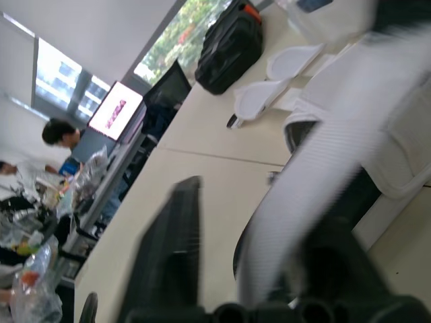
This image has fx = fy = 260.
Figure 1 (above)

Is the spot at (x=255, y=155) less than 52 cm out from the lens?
yep
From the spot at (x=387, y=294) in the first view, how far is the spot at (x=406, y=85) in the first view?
8.3 cm
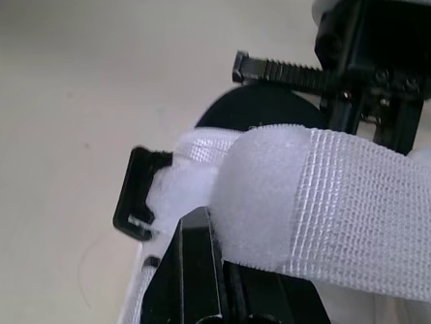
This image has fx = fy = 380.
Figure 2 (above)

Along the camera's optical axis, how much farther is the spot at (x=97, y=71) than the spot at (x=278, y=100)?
About 3.9 cm.
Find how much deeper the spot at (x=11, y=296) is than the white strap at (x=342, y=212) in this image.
Around 7.8 cm deeper.
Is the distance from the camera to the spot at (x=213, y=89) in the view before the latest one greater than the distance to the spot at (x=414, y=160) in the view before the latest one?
yep
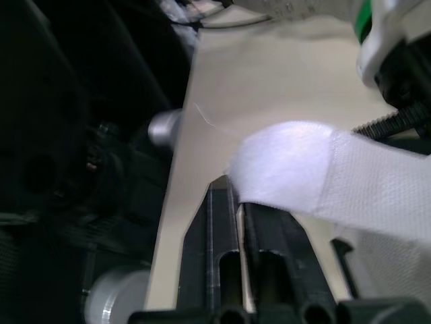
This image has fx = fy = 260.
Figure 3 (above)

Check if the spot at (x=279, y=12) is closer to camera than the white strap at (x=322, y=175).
nope
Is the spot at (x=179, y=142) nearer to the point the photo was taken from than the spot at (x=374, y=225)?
nope
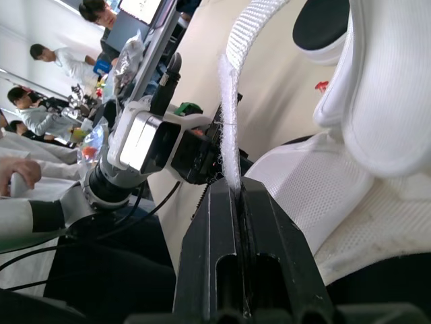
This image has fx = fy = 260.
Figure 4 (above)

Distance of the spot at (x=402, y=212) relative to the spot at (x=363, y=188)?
Close to 2.2 cm.
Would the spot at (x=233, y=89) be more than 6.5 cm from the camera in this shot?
yep
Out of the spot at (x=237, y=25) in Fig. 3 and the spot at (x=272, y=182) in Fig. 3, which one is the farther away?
The spot at (x=237, y=25) in Fig. 3 is farther.
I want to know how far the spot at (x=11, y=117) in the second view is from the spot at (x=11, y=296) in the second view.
It's about 8.1 cm.
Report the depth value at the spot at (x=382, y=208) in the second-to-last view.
Roughly 6.8 cm.
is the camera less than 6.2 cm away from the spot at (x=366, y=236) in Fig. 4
nope
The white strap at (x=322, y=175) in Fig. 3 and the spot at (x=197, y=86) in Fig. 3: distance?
About 20.1 cm apart.
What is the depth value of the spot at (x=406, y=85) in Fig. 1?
About 10.3 cm.
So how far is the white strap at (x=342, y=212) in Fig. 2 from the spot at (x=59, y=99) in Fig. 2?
It comes to 14.8 cm.
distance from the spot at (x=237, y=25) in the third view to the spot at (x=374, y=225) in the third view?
Approximately 25.7 cm.
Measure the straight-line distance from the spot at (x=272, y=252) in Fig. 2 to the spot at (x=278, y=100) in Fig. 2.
Approximately 8.5 cm.
